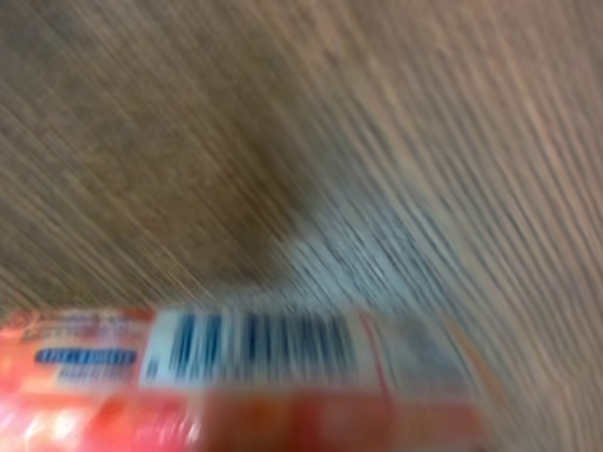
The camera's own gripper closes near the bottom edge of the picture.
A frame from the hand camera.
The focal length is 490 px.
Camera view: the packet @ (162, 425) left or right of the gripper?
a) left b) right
a
